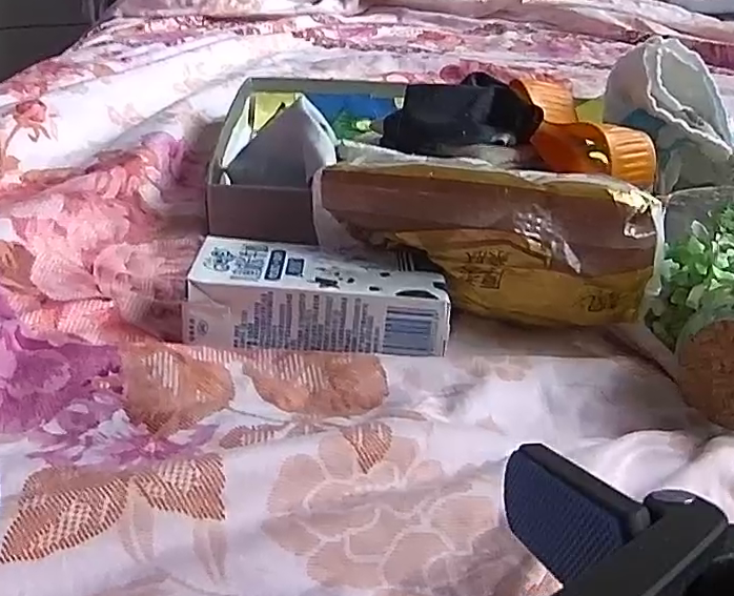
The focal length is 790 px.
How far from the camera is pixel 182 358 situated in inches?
12.62

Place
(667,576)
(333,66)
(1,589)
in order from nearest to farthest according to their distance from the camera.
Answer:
(667,576) < (1,589) < (333,66)

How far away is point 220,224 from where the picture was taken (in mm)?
444

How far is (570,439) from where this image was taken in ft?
0.944

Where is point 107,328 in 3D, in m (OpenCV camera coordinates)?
(-0.117, 0.015, 0.341)

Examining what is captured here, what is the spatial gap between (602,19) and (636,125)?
0.843 metres

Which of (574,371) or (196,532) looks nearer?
(196,532)

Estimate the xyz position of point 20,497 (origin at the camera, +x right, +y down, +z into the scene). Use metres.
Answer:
(-0.104, 0.063, 0.216)

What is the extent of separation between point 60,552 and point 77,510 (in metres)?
0.017

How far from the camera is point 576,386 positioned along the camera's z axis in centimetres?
32.2

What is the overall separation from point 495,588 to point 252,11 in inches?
45.89

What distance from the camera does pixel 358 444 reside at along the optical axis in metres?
0.261

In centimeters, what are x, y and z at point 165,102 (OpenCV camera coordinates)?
(-19.3, -19.0, 72.3)

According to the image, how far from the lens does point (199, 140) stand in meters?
0.605

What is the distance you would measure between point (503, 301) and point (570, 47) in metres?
0.901

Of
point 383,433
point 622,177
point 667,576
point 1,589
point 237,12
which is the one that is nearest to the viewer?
point 667,576

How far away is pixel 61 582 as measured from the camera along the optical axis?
0.623ft

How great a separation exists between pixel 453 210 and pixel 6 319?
21.2 centimetres

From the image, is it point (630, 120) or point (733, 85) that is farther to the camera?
point (733, 85)

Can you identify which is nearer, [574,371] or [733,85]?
[574,371]

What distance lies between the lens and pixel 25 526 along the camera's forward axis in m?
0.204

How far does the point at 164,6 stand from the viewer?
1.208m

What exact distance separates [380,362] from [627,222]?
13.0cm
